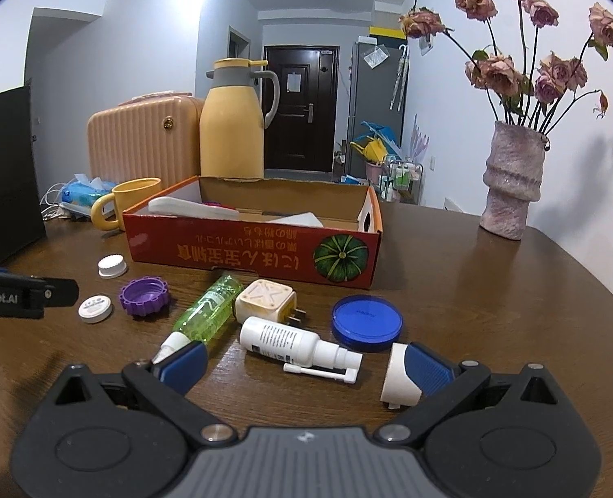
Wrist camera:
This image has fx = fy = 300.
How far off is the spot at 375,247 from whoever took this picture in centimeters? -> The spot at 375,247 sits about 31.6 centimetres away.
Is the separation between the spot at 101,97 and the camera under 550 centimetres? True or false? -> true
From the camera's viewpoint, is the spot at 550,383 closer in than the spot at 272,255? True or false? -> true
Range to the spot at 322,282 in centimeters? -> Around 34.5 centimetres.
What is the distance between the camera and the spot at 391,336 in centimeters? -> Close to 24.9 centimetres.
How far does the spot at 272,255 sit from the spot at 507,129 in centimeters? -> approx 52.2 centimetres
